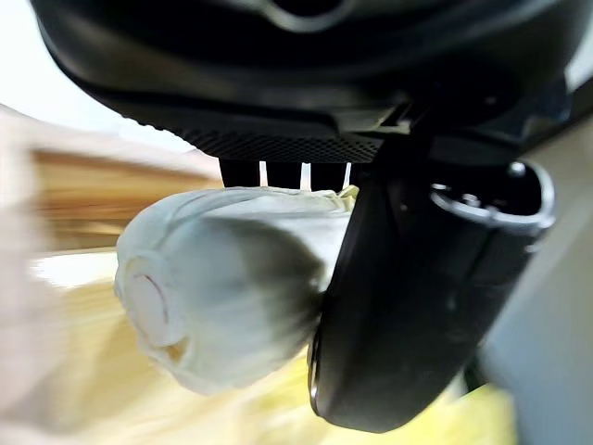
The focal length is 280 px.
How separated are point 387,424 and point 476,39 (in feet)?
0.272

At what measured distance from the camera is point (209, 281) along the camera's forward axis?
0.235 feet

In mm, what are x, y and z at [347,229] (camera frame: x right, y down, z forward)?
(8, -1, 61)

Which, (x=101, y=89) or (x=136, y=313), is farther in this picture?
(x=136, y=313)

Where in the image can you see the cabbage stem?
(217, 278)

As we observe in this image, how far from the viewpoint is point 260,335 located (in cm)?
7.5

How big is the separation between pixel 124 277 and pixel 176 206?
0.97 inches

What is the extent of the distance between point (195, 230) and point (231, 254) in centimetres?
1.1

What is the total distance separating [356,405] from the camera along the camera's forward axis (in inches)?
2.74

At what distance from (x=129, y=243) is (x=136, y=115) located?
36mm

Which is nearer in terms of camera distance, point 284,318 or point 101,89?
point 101,89

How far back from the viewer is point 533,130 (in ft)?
0.173

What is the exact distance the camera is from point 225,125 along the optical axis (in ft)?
0.198

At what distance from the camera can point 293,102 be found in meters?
0.051

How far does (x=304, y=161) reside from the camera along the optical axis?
0.085 metres

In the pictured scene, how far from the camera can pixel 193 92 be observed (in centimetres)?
5.1

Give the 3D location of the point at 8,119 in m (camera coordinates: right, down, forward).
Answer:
(-0.126, -0.048, 0.114)
